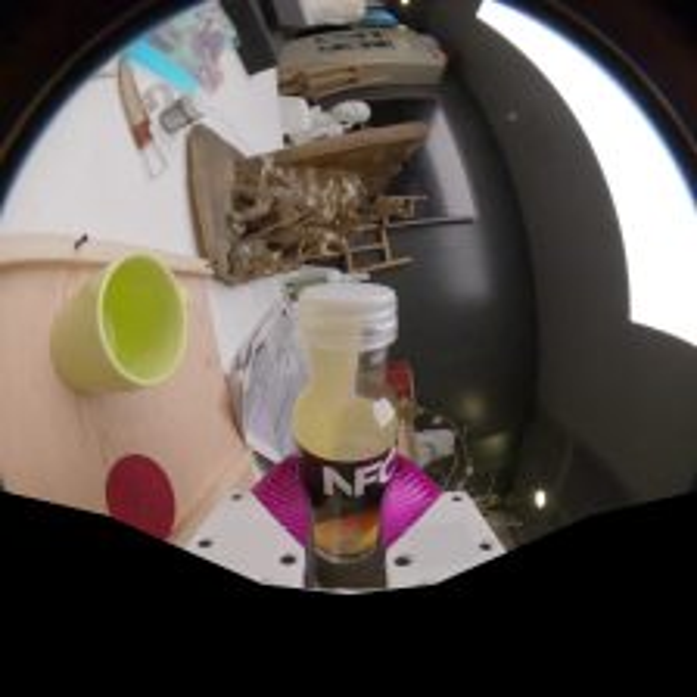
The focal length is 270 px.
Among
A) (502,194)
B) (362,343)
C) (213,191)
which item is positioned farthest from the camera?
(502,194)

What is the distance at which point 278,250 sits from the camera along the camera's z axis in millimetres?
526

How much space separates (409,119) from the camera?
1901 mm

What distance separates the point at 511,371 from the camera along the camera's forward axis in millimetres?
2507

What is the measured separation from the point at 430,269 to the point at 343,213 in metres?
2.00

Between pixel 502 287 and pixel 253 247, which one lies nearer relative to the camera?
pixel 253 247

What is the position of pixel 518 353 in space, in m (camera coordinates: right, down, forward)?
(1.761, 0.065, 2.464)

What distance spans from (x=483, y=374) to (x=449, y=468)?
1.20m

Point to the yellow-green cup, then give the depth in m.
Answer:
(132, 318), 0.155 m

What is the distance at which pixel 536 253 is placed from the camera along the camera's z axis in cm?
214.1

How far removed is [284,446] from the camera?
1.625 feet

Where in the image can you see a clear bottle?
(350, 421)

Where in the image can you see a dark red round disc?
(138, 490)

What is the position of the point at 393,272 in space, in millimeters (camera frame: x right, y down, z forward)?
(384, -661, 2326)

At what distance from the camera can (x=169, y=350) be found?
0.15m

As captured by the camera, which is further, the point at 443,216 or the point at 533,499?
the point at 533,499

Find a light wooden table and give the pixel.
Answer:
(63, 421)

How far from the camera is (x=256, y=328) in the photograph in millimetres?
495

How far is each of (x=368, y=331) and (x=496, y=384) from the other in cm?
291.3

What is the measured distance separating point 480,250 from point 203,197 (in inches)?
100.13

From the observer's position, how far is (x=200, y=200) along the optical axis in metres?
0.29
